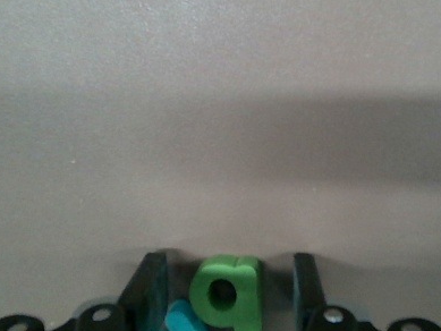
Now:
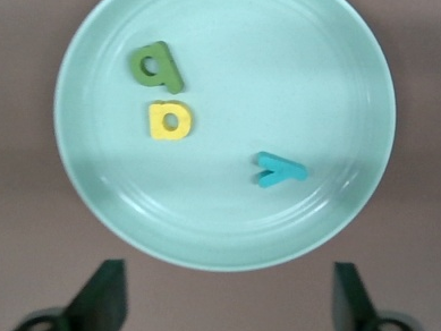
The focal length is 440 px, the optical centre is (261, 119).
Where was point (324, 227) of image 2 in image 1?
out of view
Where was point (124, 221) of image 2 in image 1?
out of view
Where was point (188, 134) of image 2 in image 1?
out of view
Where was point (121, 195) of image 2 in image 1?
out of view
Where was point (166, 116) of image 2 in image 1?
out of view
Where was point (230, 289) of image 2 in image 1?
out of view
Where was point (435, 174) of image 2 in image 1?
out of view
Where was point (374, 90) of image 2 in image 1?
out of view
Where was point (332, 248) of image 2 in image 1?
out of view
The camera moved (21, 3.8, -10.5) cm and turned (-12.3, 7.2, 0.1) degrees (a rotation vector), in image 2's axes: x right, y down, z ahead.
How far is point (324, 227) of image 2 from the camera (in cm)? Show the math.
Same point in image 1: out of view, so can't triangulate
Estimated depth: about 28.9 cm
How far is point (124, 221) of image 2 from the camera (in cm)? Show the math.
Same point in image 1: out of view, so can't triangulate
Estimated depth: about 28.4 cm
